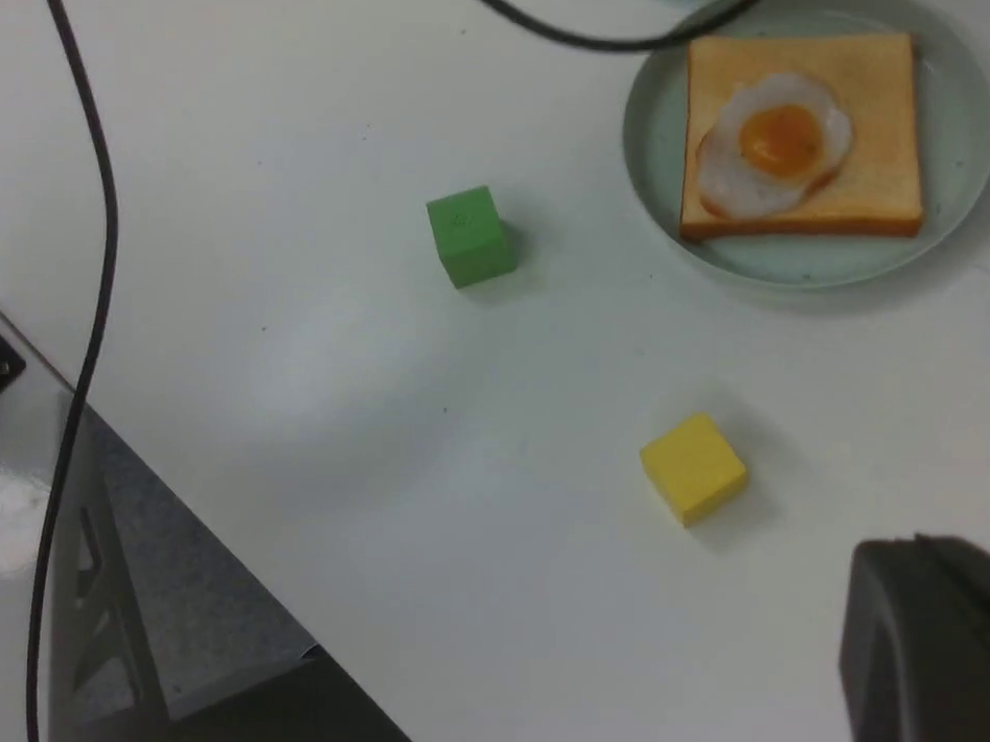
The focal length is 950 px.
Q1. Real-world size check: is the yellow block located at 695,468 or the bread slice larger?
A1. the bread slice

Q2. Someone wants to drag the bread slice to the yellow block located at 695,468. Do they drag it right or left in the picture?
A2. left

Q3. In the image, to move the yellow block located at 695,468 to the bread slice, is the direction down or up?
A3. up

